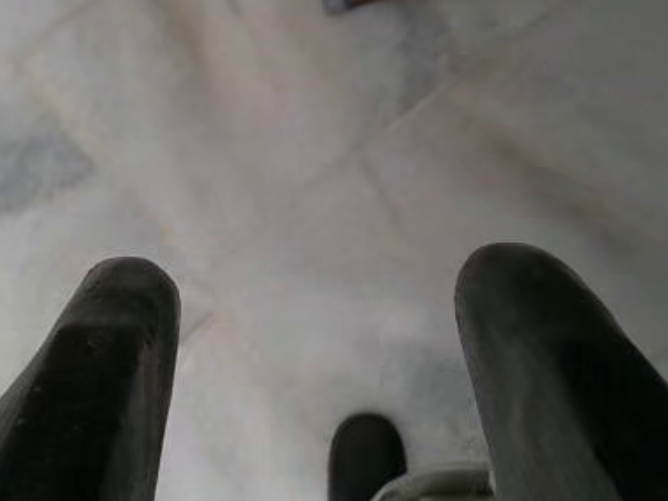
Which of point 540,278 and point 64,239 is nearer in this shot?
point 540,278

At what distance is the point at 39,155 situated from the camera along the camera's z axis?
645mm

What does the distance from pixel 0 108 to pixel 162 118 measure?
153mm

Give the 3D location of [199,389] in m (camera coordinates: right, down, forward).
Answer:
(-0.121, 0.125, 0.637)

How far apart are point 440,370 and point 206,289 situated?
0.222 meters

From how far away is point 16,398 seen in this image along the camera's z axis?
6.8 centimetres

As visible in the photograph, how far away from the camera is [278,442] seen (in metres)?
0.637

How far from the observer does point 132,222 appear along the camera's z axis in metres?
0.645

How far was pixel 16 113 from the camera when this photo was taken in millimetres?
647

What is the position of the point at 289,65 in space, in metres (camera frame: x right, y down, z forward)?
(-0.043, -0.173, 0.669)

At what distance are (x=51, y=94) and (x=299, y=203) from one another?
0.254 m

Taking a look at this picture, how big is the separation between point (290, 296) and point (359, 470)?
161 mm

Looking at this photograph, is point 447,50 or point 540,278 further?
point 447,50

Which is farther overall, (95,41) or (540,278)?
(95,41)

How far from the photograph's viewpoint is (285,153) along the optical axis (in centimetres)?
66.1

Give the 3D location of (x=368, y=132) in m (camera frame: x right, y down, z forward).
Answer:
(0.030, -0.109, 0.668)

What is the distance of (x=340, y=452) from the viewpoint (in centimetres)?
62.8

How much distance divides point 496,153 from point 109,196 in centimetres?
35.8

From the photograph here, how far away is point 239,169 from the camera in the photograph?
2.154 ft

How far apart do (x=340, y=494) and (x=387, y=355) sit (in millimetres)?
127

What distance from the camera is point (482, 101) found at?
678 millimetres
